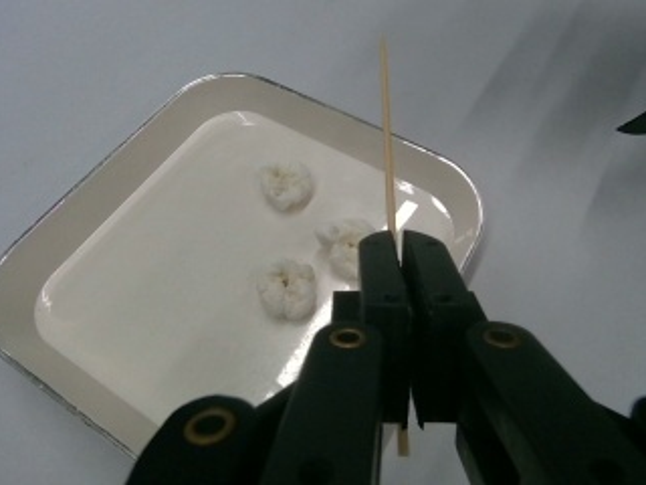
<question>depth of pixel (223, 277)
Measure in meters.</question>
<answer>It's 0.180 m away.</answer>
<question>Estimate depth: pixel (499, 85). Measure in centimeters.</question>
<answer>Estimated at 22.4 cm.</answer>
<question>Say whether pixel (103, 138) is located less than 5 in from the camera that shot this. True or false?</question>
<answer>false</answer>
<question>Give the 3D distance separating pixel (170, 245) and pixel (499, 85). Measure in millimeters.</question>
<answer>That's roughly 181 mm.</answer>
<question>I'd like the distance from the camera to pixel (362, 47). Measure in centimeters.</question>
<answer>24.4 cm or so.</answer>
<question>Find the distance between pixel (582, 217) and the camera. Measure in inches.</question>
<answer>7.2 in from the camera.</answer>
